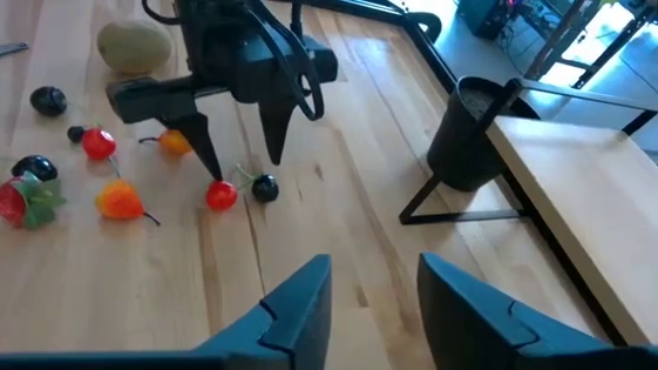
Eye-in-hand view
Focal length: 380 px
Report the horizontal and vertical correction that brings the gripper in line with the dark berry seen at 47,98. [mm] Tell me briefly. Answer: The offset is 261mm to the left and 31mm up.
if the hand moves 100mm straight ahead, does it still fall short of the red berry seen at 222,195 Answer: Yes
Forward distance along the approach axis, fingertips to the dark berry seen at 47,98 (mm)? Tell me briefly. Answer: 232mm more.
What lateral offset separates the red berry seen at 222,195 from the gripper's fingertips (mm)? Tell me briefly. Answer: Just about 115mm to the left.
